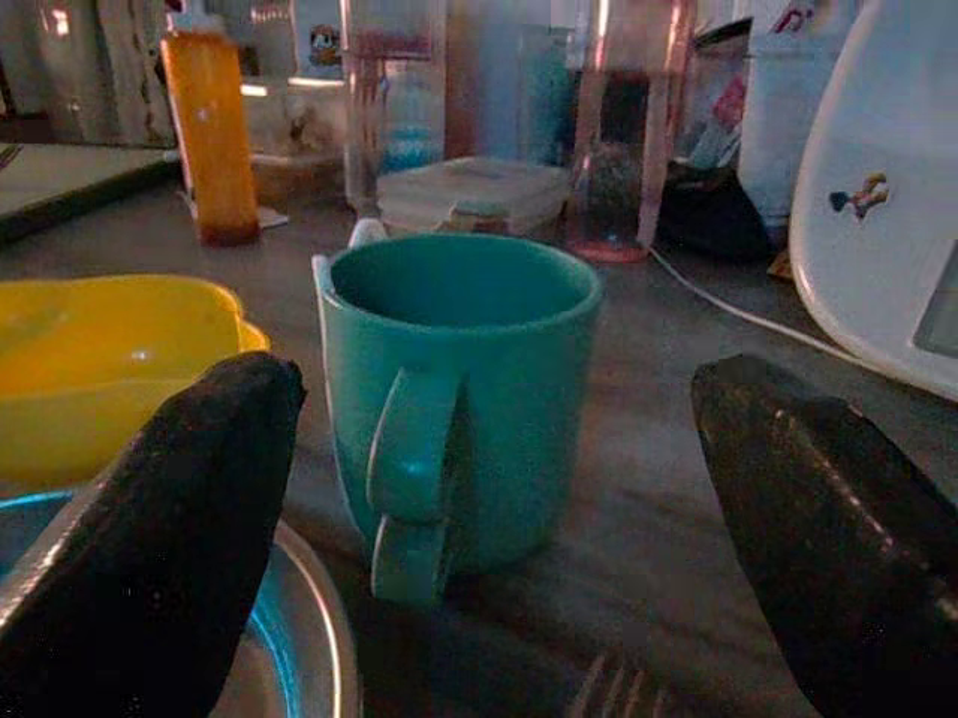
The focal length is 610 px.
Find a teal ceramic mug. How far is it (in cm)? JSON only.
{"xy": [457, 335], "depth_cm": 13.5}
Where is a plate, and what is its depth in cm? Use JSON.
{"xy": [294, 664], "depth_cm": 13.6}
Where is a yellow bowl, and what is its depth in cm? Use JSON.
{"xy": [95, 350], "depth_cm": 24.8}
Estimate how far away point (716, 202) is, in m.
0.458
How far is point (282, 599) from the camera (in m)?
0.145
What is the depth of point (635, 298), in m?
0.390
